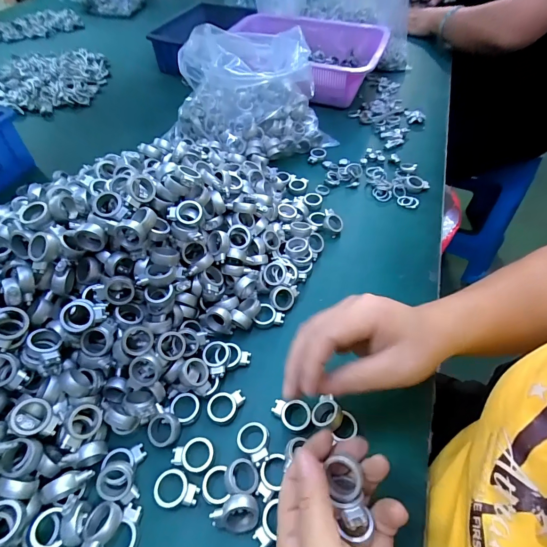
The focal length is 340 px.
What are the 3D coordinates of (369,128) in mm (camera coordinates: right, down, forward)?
(163, -247, 580)

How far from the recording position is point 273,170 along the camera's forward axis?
49.4 cm

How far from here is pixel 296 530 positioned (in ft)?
0.67

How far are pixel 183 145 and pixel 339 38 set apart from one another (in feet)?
1.62

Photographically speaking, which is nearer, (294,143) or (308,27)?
(294,143)

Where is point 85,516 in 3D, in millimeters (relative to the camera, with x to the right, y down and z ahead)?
(-139, 181, 253)

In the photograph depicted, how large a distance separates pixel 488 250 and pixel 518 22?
0.74 metres

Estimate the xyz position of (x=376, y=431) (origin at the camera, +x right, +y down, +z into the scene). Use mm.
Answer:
(92, 141, 303)

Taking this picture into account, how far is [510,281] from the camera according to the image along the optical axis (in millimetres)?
286

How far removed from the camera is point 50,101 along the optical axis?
2.108 ft

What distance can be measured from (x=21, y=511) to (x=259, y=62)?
0.61 meters

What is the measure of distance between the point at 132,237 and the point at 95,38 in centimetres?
87.9

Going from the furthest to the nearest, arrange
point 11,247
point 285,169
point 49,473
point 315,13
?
point 315,13
point 285,169
point 11,247
point 49,473

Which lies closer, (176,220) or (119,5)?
(176,220)

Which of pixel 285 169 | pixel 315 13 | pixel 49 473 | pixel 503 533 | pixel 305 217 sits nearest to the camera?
pixel 503 533

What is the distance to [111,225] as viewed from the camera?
0.30 m

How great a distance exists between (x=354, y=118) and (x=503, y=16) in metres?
0.32

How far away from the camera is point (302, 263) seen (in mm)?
390

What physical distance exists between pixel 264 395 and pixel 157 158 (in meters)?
0.29

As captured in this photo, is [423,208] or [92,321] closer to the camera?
[92,321]

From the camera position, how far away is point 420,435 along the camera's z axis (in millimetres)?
295

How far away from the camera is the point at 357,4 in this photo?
0.73 m

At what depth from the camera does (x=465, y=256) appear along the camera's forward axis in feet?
3.86
